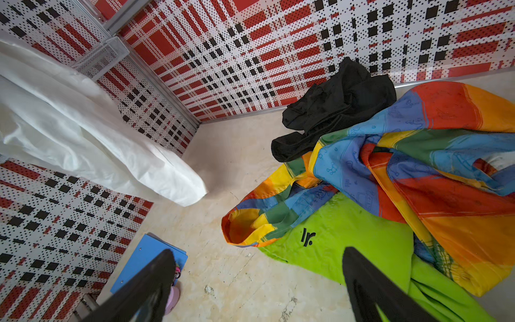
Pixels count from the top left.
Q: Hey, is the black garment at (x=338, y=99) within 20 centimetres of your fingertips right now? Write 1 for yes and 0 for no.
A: 0
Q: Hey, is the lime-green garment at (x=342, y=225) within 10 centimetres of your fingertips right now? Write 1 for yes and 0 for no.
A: 0
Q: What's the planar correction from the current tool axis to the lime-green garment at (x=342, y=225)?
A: right 14.1 centimetres, then down 14.6 centimetres
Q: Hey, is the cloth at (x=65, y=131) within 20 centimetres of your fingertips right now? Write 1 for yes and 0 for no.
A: 0
